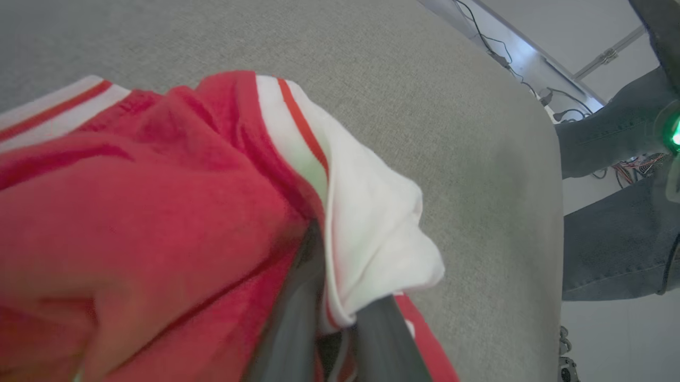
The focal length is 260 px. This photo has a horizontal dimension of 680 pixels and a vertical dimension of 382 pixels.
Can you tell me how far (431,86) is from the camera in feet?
0.93

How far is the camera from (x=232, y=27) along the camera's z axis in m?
0.20

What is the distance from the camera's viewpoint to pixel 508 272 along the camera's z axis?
0.22 meters

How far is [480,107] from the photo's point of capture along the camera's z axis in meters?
0.30

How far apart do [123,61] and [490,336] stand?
0.30 m

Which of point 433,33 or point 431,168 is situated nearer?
point 431,168

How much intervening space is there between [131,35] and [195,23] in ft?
0.15

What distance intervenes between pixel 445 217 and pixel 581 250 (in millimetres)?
526

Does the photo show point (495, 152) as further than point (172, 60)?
Yes

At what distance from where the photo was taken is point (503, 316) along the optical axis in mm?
197

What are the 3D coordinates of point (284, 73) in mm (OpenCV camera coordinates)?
(-42, -99, 197)

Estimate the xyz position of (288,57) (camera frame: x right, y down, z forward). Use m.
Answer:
(-0.041, -0.118, 0.208)

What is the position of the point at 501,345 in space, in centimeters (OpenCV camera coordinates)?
(11.9, 10.5, 18.6)

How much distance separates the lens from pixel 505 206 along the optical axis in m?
0.25

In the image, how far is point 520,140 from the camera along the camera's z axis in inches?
12.08

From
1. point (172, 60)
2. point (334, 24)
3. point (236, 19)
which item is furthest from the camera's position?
point (334, 24)

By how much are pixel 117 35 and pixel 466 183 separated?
0.29m

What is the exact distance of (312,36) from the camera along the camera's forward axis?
0.769 feet

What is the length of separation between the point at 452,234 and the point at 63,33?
295mm

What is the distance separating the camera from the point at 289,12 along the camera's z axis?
0.24 m

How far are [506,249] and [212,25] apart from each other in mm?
303

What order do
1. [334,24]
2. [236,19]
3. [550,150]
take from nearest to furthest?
[236,19], [334,24], [550,150]

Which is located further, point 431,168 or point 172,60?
point 431,168
